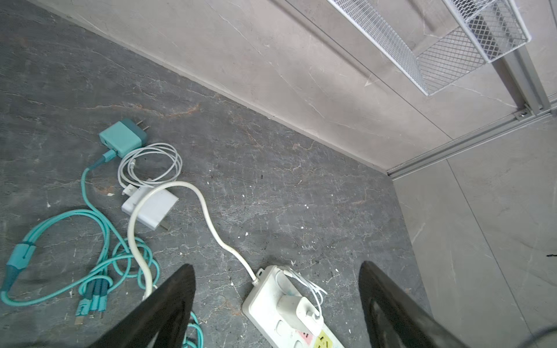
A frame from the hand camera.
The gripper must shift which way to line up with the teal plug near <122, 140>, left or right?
left
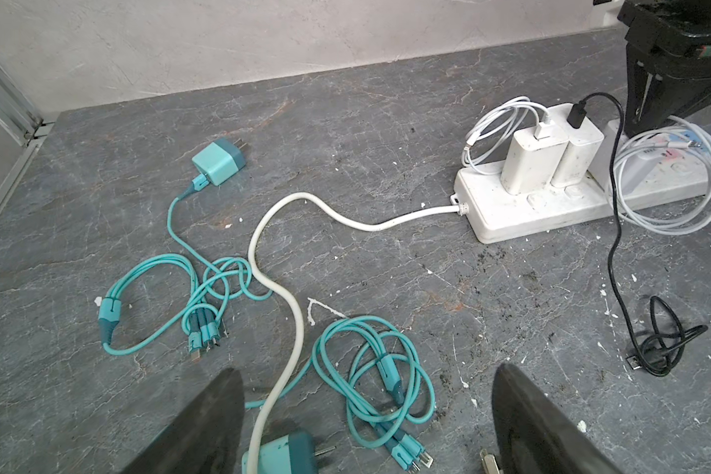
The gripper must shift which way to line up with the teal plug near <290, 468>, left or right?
left
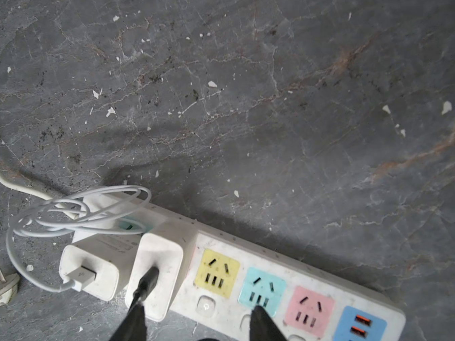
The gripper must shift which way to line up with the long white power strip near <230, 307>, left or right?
right
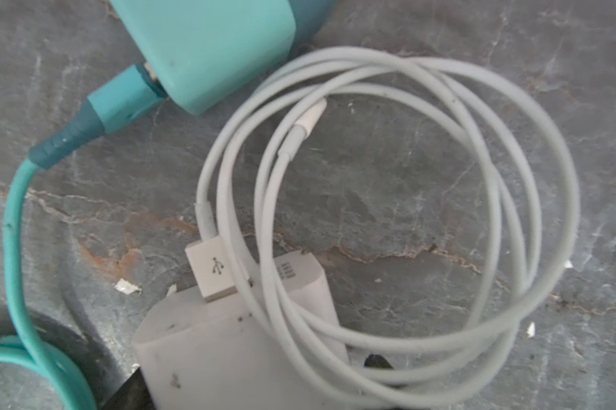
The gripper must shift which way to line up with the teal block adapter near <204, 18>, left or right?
left
